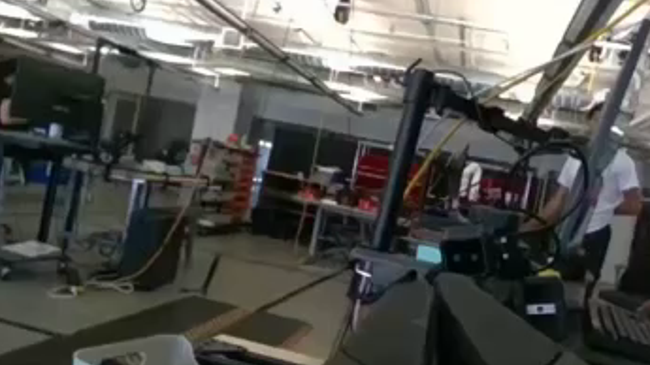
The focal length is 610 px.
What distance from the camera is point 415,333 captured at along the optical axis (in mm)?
78

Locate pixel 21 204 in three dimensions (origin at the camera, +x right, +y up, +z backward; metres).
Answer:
(-2.101, -0.153, -4.430)

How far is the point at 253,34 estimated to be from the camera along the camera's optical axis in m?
5.130

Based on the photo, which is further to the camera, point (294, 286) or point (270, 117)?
point (270, 117)

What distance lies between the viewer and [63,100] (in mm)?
3966

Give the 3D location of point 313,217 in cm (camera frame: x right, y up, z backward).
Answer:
(-8.3, -29.2, -513.0)

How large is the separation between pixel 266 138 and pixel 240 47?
78.9cm

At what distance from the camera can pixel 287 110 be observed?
533.1 cm

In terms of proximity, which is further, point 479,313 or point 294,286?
point 294,286

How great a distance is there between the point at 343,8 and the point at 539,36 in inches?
61.35

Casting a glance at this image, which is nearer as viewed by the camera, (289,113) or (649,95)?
(649,95)

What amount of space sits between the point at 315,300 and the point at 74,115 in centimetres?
193.1

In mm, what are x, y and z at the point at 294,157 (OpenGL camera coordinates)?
(-242, 214, -5208)

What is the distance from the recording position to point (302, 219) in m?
5.137

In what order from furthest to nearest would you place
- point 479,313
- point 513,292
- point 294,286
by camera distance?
point 294,286, point 513,292, point 479,313

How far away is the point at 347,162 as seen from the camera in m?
5.089

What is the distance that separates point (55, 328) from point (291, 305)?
1.248 m

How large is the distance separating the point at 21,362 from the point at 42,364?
0.252 ft

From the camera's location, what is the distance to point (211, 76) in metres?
5.305

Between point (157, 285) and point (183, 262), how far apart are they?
45.0 centimetres

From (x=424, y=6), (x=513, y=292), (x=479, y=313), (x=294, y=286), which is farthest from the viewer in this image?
(x=424, y=6)

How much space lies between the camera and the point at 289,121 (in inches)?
209.31

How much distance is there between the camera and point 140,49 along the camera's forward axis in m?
5.287
